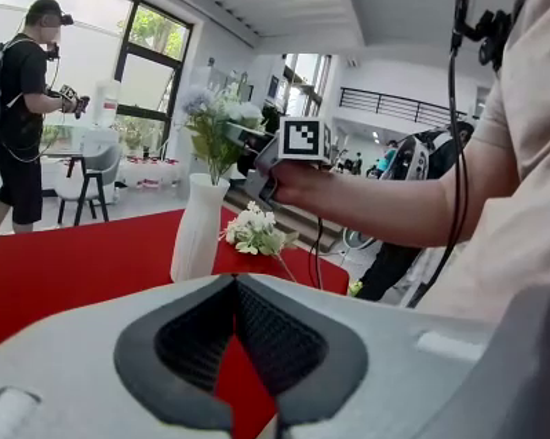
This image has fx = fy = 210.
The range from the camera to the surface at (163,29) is 185.5cm.
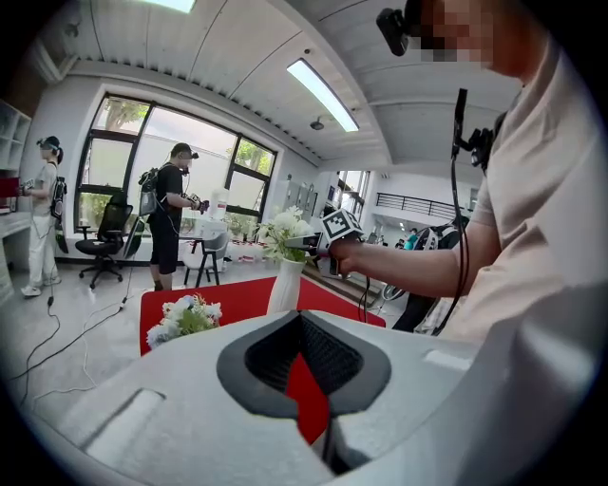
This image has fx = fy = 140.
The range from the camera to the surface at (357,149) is 270.0cm.
